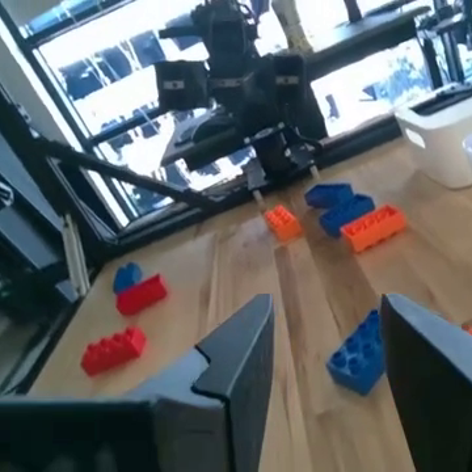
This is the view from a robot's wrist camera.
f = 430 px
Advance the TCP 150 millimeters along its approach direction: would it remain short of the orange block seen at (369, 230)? Yes
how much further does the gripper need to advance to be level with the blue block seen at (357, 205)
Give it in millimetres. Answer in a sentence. I'd say 402 millimeters.
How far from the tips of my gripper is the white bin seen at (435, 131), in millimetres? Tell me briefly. approx 415 millimeters
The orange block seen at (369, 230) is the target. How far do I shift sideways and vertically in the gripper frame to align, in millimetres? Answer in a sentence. Shift 72 millimeters to the right and 99 millimeters down.
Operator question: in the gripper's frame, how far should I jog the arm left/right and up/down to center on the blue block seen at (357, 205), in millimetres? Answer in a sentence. In gripper coordinates, pointing the fingers straight at the blue block seen at (357, 205) calls for a shift of 67 millimeters to the right and 90 millimeters down.
